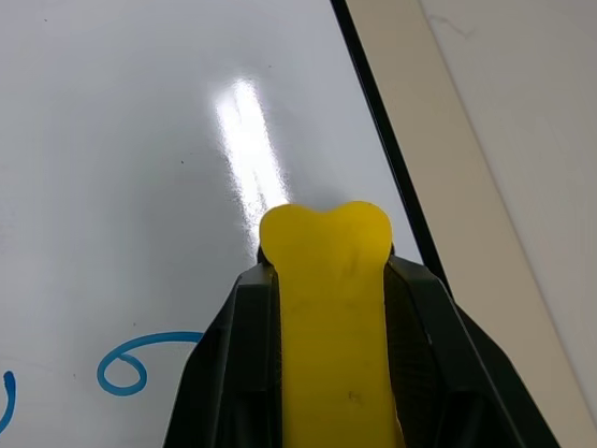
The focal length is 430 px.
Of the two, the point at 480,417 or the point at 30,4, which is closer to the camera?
the point at 480,417

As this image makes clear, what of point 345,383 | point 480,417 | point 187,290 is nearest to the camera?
point 480,417

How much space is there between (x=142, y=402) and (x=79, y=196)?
0.059 m

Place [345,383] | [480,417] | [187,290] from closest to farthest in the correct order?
[480,417]
[345,383]
[187,290]

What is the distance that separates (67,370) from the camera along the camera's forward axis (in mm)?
106

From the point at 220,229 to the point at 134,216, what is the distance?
2.4 cm

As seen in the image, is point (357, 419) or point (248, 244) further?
point (248, 244)

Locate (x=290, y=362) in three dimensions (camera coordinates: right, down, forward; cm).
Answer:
(-0.2, 2.7, 8.3)

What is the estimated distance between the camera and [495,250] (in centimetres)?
12.8

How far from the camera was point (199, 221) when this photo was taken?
119mm

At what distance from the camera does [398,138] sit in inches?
5.20

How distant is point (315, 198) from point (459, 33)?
8.0cm

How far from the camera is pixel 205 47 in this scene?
0.133m

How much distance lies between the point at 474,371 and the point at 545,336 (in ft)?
0.246

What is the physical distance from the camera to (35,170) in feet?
0.393

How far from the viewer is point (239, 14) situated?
0.450 feet

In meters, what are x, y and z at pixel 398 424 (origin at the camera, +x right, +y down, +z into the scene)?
(0.019, 0.038, 0.080)

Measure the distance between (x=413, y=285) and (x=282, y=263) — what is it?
1.09 inches

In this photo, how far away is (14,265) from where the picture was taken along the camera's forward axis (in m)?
0.112

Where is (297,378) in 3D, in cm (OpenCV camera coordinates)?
(0.0, 3.0, 8.2)

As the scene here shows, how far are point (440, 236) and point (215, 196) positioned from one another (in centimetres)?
6.7

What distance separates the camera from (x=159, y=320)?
111 mm

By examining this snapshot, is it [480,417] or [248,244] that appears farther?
[248,244]
